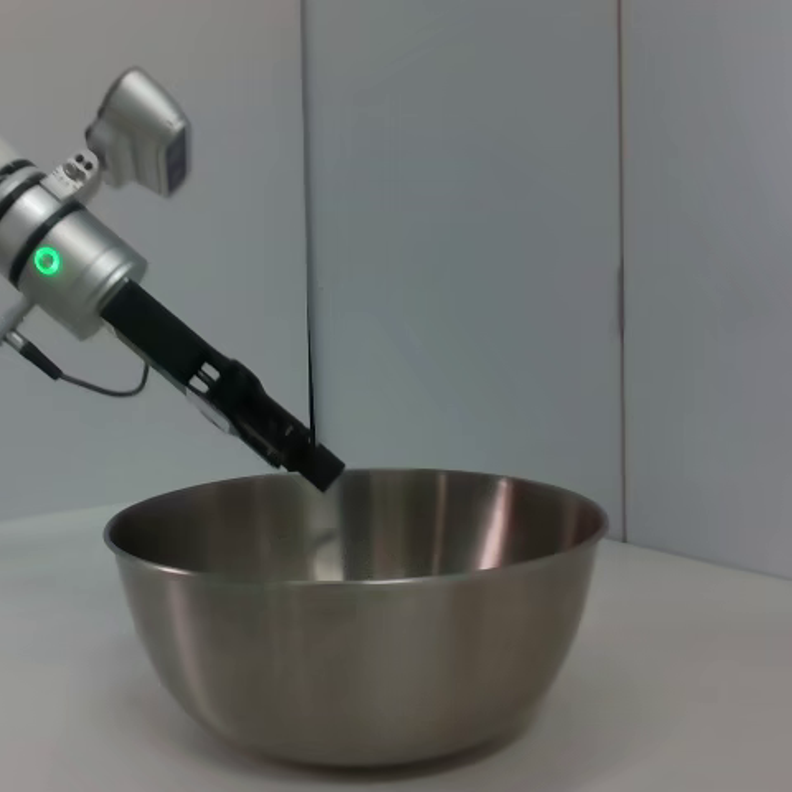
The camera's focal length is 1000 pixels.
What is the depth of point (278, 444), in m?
0.512
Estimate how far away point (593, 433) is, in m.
0.749
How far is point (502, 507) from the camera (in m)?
0.512
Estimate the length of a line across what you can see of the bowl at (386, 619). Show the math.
Physical size ≈ 18.2 cm
Edge pixels: (134, 618), (579, 618)
Apparent size = 579 - 134 = 445 px
